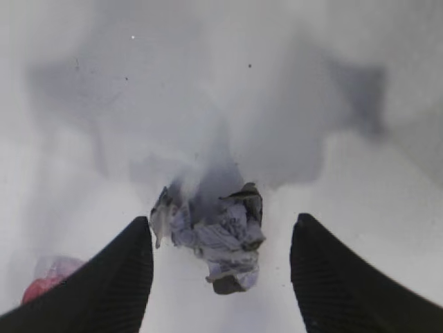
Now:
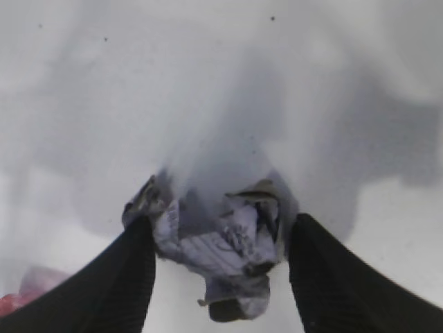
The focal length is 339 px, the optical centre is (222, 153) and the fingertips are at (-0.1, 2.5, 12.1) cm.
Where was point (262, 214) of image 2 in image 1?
[249, 209]
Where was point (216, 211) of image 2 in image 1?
[215, 210]
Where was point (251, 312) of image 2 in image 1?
[246, 285]
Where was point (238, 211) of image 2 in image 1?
[231, 209]
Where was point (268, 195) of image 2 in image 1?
[253, 193]
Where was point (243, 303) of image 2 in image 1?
[239, 278]
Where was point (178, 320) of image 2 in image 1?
[185, 297]
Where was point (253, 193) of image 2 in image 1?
[241, 193]
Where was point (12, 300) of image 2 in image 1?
[40, 284]
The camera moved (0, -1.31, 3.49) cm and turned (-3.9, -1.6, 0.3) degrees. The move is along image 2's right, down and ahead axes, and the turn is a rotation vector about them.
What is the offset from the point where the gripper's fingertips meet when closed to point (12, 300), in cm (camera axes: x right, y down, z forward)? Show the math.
Same point in image 1: (40, 284)
Lens distortion: small
Corrected for the turn = (40, 284) rotated by (3.9, 1.6, -0.3) degrees = (57, 257)
Parallax in x = 57 − 12 = 45 px
Pixels from centre = 57 − 222 = -165 px
Depth = (focal length × move right − pixels from centre × move ahead) / parallax = (339 × 0 − (-165) × 3.49) / 45 = (0 − (-575.85)) / 45 = 575.85 / 45 = 12.8 cm
Right of the camera = (x − centre x) × depth / focal length = (12 − 222) × 12.8 / 339 = -7.9 cm
Down from the camera = (y − centre y) × depth / focal length = (300 − 153) × 12.8 / 339 = 5.6 cm
Offset = (right, down, depth) − fingertips = (-7.9, 5.6, 12.8) − (-0.1, 2.5, 12.1) = (-7.8, 3.1, 0.7) cm
Would the fingertips close on that exact spot? no
